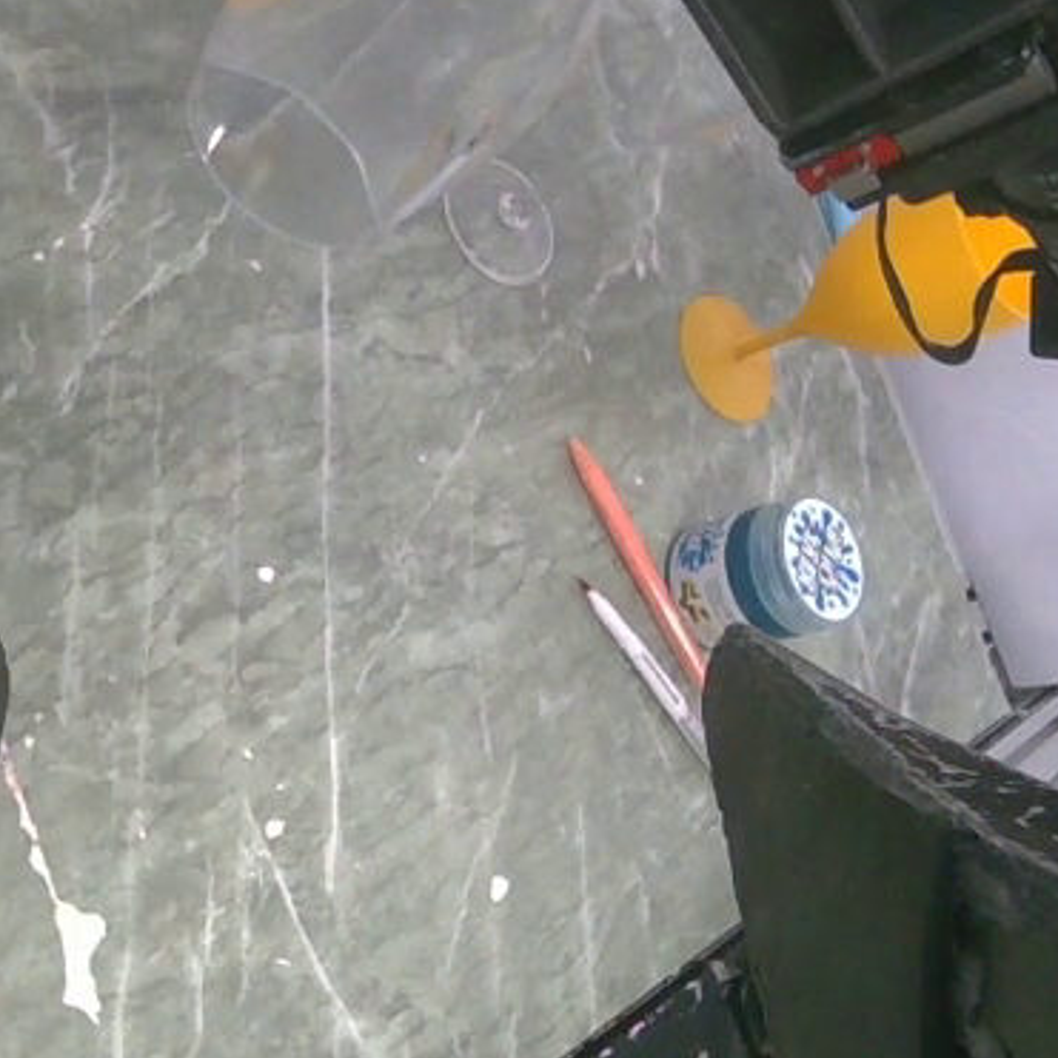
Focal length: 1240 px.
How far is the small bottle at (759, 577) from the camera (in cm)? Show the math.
Real size ≈ 8.9 cm
Edges: (677, 603), (859, 547)
Size in pixels = √((859 − 677)² + (603 − 547)²) = 190 px
Distance = focal length × real size / size in pixels = 1240 × 8.9 / 190 = 58.1 cm
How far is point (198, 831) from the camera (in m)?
0.430
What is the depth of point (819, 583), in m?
0.560
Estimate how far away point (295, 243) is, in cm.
52.5
